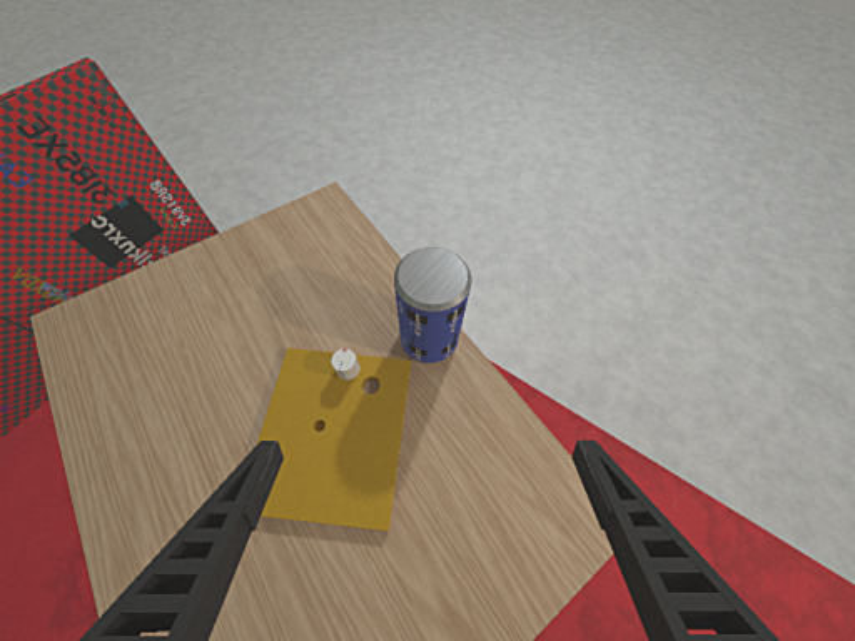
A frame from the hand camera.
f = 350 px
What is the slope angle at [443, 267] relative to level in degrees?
0
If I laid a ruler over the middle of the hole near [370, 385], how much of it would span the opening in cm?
1.9
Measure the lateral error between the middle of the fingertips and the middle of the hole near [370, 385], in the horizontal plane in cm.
11.0
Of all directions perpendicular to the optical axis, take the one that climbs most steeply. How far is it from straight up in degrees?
62
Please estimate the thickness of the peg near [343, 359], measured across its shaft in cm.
2.3
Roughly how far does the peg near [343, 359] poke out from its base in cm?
2.7
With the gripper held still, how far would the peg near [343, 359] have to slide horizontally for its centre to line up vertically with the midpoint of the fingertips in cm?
13.8
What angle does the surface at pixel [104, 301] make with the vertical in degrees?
90
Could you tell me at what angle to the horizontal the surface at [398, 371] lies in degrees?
0
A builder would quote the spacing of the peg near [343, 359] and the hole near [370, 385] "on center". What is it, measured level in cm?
3.0
